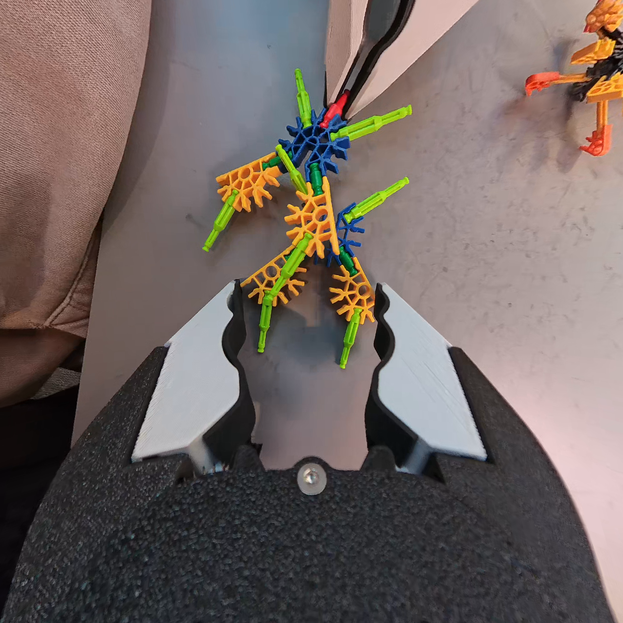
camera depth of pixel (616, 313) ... 159 millimeters
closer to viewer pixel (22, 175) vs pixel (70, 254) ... pixel (22, 175)
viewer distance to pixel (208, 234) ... 154 millimeters
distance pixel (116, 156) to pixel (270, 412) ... 165 millimeters
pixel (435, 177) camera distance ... 154 millimeters
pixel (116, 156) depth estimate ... 138 millimeters
